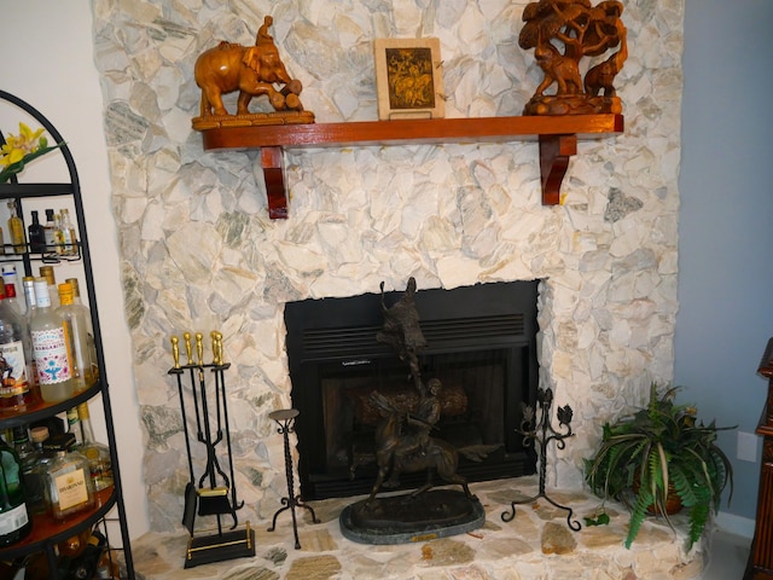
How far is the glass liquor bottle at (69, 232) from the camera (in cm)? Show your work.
Opposite edges: (63, 208), (70, 256)
True size ≈ 13.8 cm
Apparent size = √((70 - 63)² + (256 - 208)²) = 49 px
Focal length ≈ 560 px
Depth = focal length · true size / apparent size = 560 · 13.8 / 49 = 157.7 cm
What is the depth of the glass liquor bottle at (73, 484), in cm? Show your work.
Opposite edges: (63, 449), (63, 518)
True size ≈ 17.9 cm
Apparent size = 518 - 449 = 69 px
Depth = focal length · true size / apparent size = 560 · 17.9 / 69 = 145.3 cm
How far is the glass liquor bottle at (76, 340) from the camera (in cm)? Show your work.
Opposite edges: (65, 282), (89, 385)
True size ≈ 28.9 cm
Apparent size = √((89 - 65)² + (385 - 282)²) = 106 px
Depth = focal length · true size / apparent size = 560 · 28.9 / 106 = 152.7 cm
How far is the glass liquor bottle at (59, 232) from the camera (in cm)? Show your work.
Opposite edges: (58, 210), (60, 255)
True size ≈ 12.6 cm
Apparent size = √((60 - 58)² + (255 - 210)²) = 45 px
Depth = focal length · true size / apparent size = 560 · 12.6 / 45 = 156.8 cm
